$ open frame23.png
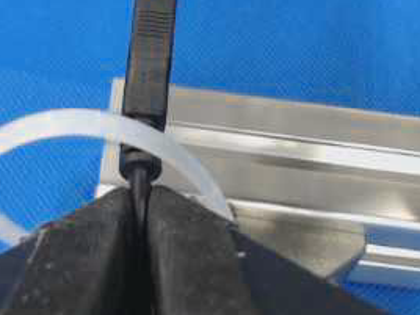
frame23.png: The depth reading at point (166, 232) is 12.4 cm.
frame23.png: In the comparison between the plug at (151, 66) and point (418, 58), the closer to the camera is the plug at (151, 66).
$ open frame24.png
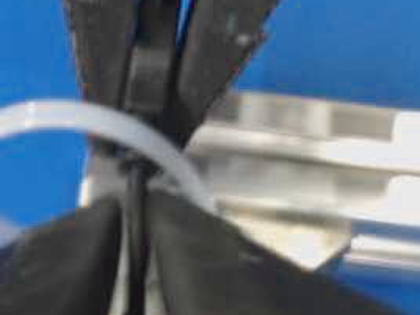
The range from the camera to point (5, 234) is 17.9 cm.
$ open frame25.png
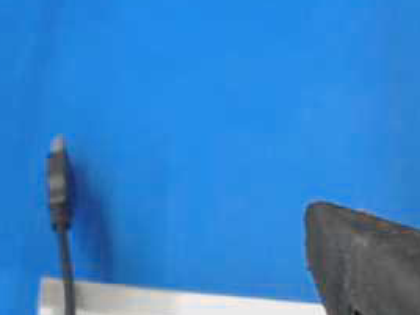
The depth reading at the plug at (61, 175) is 34.5 cm.
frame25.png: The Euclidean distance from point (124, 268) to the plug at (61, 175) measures 3.9 cm.
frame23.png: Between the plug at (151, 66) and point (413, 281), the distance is 10.7 cm.
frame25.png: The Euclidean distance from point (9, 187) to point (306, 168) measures 11.1 cm.
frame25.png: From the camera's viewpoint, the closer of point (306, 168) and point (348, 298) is point (348, 298).
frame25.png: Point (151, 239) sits 35.9 cm from the camera.
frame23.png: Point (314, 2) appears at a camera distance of 27.9 cm.
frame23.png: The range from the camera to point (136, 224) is 14.1 cm.
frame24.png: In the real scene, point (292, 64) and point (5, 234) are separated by 10.7 cm, point to point.
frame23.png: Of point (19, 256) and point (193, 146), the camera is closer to point (19, 256).
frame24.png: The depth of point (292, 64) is 26.1 cm.
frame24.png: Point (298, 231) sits 20.9 cm from the camera.
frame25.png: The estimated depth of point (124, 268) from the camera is 35.0 cm.
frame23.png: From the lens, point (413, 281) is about 23.1 cm away.
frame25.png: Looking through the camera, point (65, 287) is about 31.0 cm away.
